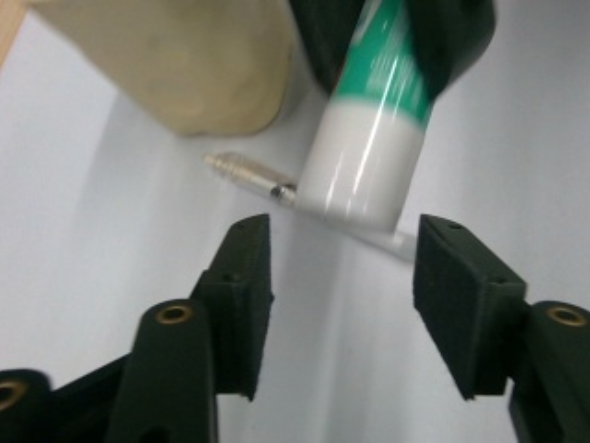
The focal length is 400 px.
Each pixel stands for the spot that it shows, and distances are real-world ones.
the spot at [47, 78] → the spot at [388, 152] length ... 33.3 cm
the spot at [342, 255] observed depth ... 20.1 cm
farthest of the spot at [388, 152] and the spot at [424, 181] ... the spot at [424, 181]
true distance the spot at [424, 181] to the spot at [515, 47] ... 8.7 cm
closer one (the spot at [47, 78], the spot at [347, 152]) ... the spot at [347, 152]
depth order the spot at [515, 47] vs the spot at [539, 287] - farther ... the spot at [515, 47]
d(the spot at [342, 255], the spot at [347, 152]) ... 11.1 cm
